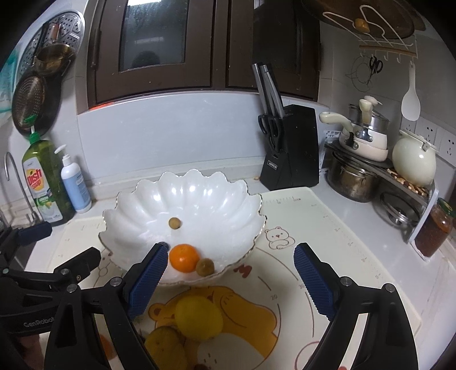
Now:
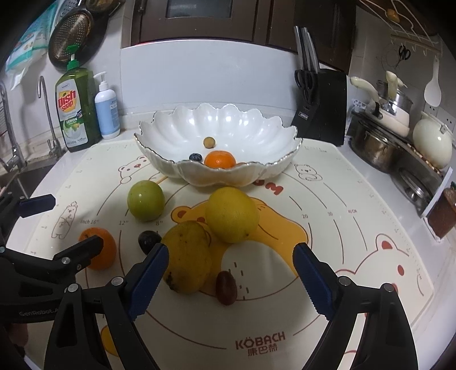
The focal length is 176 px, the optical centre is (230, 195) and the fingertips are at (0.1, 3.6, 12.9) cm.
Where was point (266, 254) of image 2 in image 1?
[236, 342]
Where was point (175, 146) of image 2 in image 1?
[143, 228]
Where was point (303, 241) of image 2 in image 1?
[272, 325]
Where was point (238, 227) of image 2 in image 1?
[204, 333]
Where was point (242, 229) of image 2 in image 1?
[208, 335]
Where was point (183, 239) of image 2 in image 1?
[160, 347]
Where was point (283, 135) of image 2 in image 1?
[248, 206]
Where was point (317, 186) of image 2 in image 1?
[288, 254]
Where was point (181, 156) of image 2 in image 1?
[148, 244]
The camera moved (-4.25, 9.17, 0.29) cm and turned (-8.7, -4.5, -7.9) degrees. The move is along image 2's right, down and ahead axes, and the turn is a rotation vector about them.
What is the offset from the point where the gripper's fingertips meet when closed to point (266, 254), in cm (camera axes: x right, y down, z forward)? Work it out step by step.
Same point in image 1: (236, 342)
Lens distortion: too large to triangulate
Depth ≈ 18.3 cm
Right of the camera ≈ 3.9 cm
Down from the camera ≈ 6.4 cm
Offset = (right, down, depth) - fingertips = (3.9, 6.4, 18.3) - (0.1, 3.6, 12.9) = (3.8, 2.8, 5.4) cm
Between the fingers? no
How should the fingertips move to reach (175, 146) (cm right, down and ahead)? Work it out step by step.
Same point in image 1: (143, 228)
Lens distortion: too large to triangulate
Depth ≈ 32.7 cm
Right of the camera ≈ -10.8 cm
Down from the camera ≈ -9.9 cm
Offset = (right, down, depth) - fingertips = (-10.8, -9.9, 32.7) - (0.1, 3.6, 12.9) = (-10.9, -13.5, 19.8) cm
Between the fingers? no
